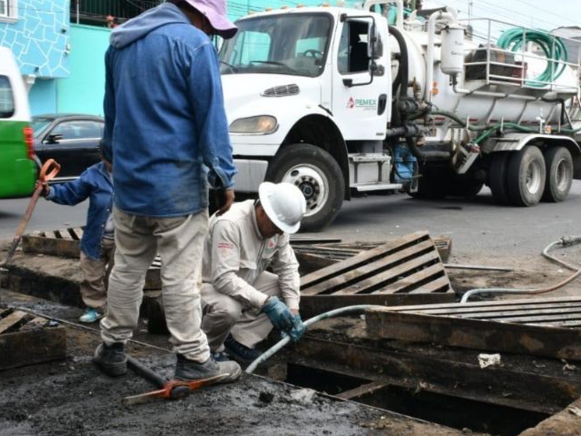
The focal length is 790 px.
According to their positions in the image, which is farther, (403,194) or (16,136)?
(403,194)

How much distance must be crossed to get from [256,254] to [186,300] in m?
0.79

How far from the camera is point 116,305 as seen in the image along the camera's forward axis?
3.78m

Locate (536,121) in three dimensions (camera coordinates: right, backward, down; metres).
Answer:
(4.39, -13.95, -1.72)

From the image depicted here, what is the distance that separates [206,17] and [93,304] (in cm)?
245

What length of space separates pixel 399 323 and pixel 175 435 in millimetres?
1715

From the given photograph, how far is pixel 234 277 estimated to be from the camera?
4.13 m

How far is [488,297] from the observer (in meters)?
5.65

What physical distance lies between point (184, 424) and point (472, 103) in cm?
1008

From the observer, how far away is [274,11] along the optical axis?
1044 centimetres

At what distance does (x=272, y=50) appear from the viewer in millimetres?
10187

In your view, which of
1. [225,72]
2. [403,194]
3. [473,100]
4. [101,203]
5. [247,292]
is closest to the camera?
[247,292]

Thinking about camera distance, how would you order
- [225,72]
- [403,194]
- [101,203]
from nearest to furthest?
[101,203]
[225,72]
[403,194]

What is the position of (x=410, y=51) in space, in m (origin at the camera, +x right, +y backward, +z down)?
(1.73, -11.30, -2.39)

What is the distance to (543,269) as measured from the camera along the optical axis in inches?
280

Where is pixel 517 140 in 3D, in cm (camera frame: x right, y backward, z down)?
(374, -1287, -128)

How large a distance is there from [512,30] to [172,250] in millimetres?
10793

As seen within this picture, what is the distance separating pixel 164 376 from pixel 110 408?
20.0 inches

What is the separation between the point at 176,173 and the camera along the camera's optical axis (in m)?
3.55

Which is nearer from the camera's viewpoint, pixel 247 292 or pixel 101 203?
pixel 247 292

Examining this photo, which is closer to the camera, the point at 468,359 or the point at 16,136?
the point at 468,359

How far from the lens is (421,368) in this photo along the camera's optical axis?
429 cm

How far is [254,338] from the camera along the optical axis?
180 inches
